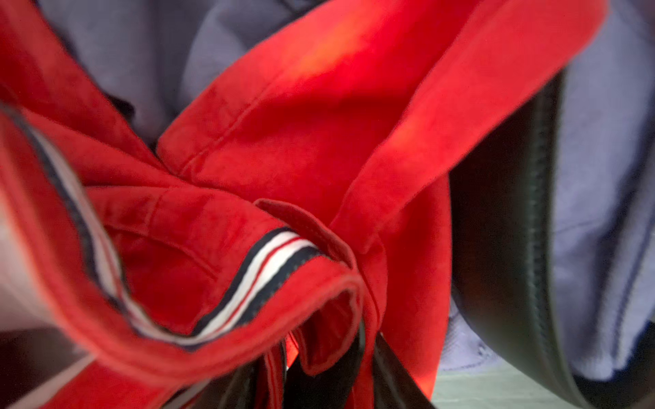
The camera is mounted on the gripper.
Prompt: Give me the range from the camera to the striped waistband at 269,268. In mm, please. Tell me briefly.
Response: Around 78 millimetres.

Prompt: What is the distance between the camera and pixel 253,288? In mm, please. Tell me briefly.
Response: It's about 77 millimetres away.

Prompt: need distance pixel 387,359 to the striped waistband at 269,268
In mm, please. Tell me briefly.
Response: 48 millimetres

